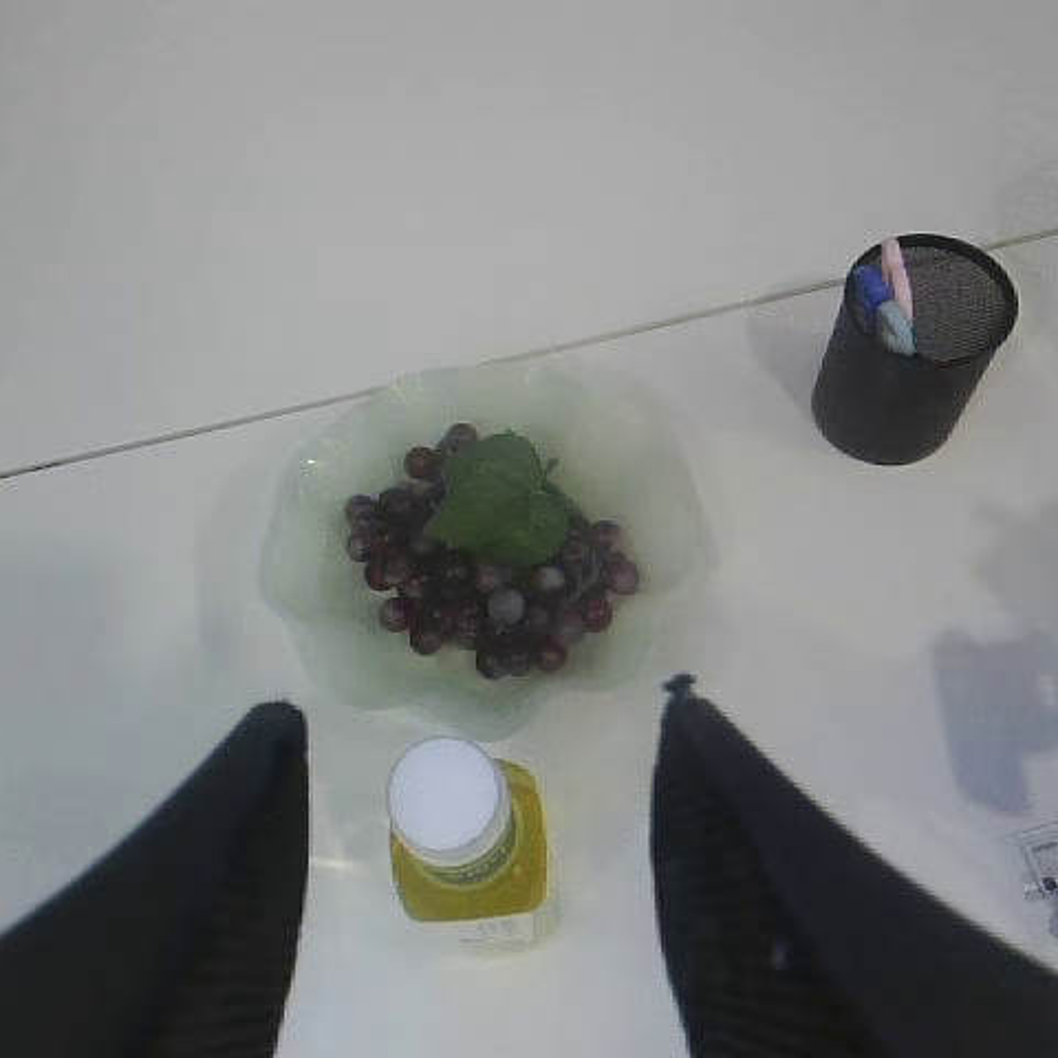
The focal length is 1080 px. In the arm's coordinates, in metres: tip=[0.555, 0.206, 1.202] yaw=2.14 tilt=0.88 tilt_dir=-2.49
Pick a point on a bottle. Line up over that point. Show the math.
Bottle: pixel (470, 865)
Going straight down, the gripper lands at: (557, 1022)
Gap right in the image ≈ -0.025 m
Gap up in the image ≈ 0.036 m
Image right, in the arm's axes = (cos(yaw), sin(yaw)) = (cos(2.14), sin(2.14)) = (-0.539, 0.842)
Image up, in the arm's axes = (-sin(yaw), cos(yaw)) = (-0.842, -0.539)
Move = gap right * image right + gap up * image up = -0.025 * (-0.539, 0.842) + 0.036 * (-0.842, -0.539) = (-0.017, -0.040) m
Target = tip + move = (0.555, 0.206) + (-0.017, -0.040) = (0.538, 0.166) m
Distance to move = sqrt((-0.017)^2 + (-0.040)^2) = 0.043 m
Lined up to begin with (within 0.02 m)? 0.043 >= 0.02, so no
